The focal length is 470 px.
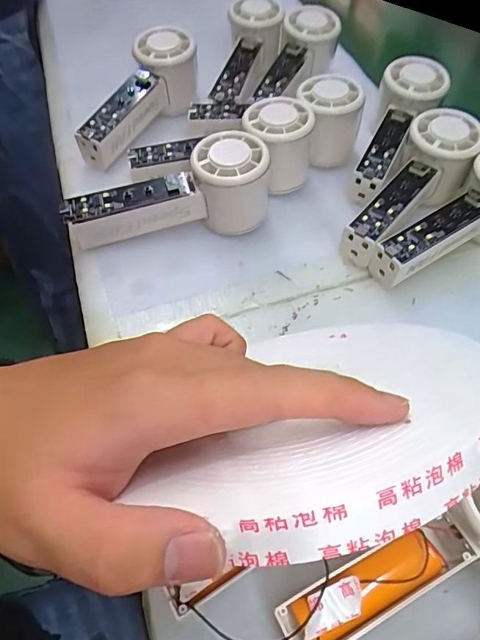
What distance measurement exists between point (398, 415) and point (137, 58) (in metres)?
0.426

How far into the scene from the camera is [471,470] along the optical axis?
0.131 meters

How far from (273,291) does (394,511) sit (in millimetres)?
239

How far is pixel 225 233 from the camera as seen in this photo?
0.375 m

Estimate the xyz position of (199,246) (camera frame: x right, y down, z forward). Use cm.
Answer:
(-3.2, -5.8, 36.5)

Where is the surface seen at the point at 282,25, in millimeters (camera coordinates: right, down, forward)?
(44, -310, 491)

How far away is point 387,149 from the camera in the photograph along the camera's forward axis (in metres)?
0.400

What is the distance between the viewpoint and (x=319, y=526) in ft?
0.393

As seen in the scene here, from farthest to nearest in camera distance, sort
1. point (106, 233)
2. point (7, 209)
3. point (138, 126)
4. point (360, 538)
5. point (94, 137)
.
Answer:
point (7, 209) → point (138, 126) → point (94, 137) → point (106, 233) → point (360, 538)

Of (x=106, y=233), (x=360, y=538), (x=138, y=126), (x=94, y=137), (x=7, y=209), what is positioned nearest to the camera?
(x=360, y=538)

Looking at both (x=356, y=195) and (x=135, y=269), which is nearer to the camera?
(x=135, y=269)

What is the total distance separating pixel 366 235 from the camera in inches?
13.44

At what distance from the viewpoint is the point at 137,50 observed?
1.413 ft

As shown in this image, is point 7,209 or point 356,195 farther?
point 7,209

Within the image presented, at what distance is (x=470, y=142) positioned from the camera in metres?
0.369

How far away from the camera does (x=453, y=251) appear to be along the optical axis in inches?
14.65

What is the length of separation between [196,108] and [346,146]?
14.0 centimetres

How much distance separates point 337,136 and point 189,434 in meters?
0.350

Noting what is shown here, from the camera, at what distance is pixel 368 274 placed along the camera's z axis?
36.4 centimetres

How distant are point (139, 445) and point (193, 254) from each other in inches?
9.50

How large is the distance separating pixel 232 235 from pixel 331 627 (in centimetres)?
26.8

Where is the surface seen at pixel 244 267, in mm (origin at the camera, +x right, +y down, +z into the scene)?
(3, -40, 359)

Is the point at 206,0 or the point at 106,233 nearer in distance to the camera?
the point at 106,233
